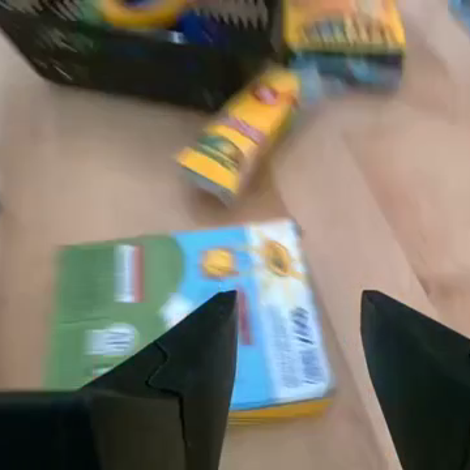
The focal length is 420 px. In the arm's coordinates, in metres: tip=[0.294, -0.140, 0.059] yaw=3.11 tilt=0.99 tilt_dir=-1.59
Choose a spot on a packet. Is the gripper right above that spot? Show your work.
Packet: at (282, 316)
Going straight down, the gripper lands at: (296, 371)
Gap right in the picture ≈ -0.004 m
Gap up in the picture ≈ 0.020 m
Picture right, in the arm's axes = (cos(yaw), sin(yaw)) = (cos(3.11), sin(3.11)) = (-1.000, 0.032)
Picture up, in the arm's axes = (-sin(yaw), cos(yaw)) = (-0.032, -1.000)
Move = gap right · picture right + gap up · picture up = -0.004 · (-1.000, 0.032) + 0.020 · (-0.032, -1.000) = (0.003, -0.020) m
New position = tip + move = (0.294, -0.140) + (0.003, -0.020) = (0.297, -0.160) m
Length of the move = √(0.003² + (-0.020)²) = 0.02022 m
Lined up (within 0.02 m)? 0.02022 ≥ 0.02, so no
